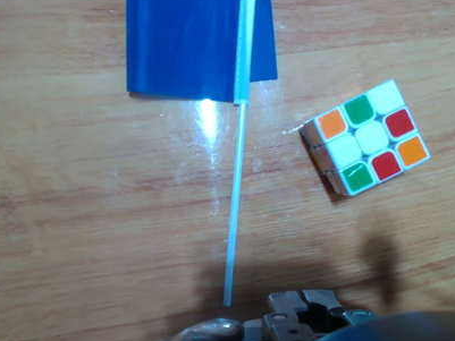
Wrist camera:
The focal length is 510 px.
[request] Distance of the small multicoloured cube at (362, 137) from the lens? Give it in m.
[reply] The camera is 0.319 m from the small multicoloured cube at (362, 137).
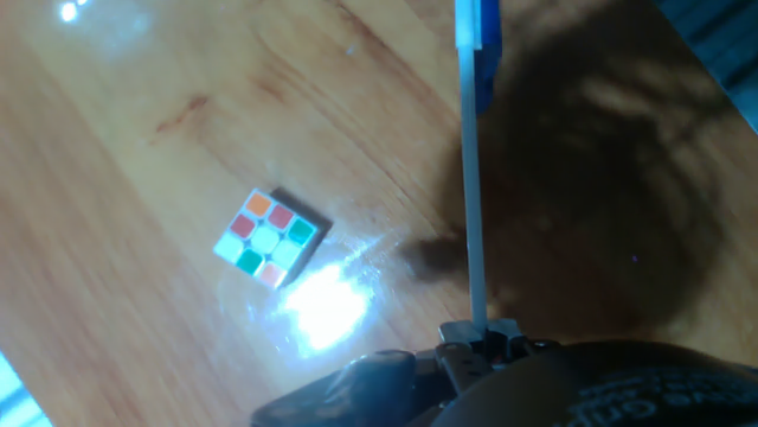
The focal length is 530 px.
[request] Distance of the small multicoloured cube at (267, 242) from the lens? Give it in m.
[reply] The camera is 0.385 m from the small multicoloured cube at (267, 242).
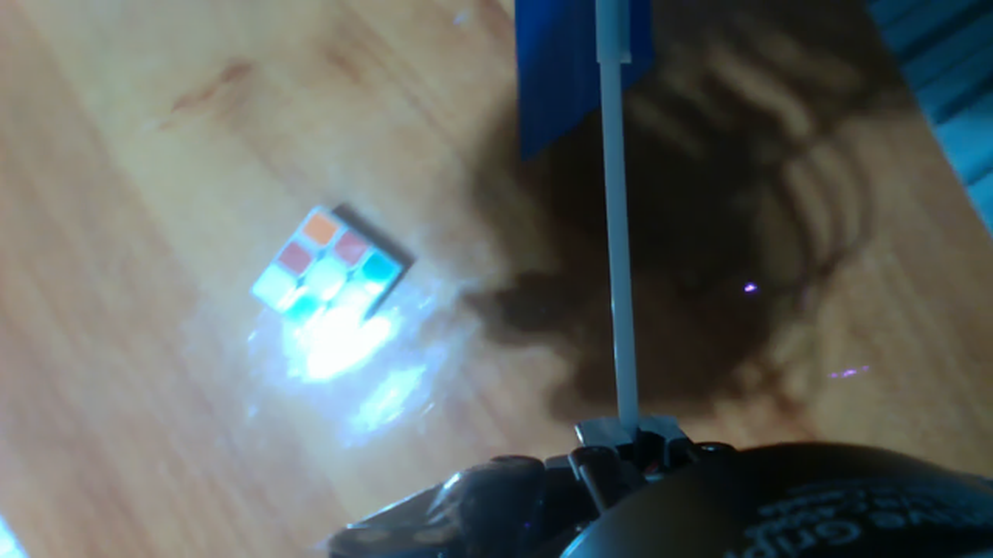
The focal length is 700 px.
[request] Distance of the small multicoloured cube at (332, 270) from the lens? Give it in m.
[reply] The camera is 0.365 m from the small multicoloured cube at (332, 270).
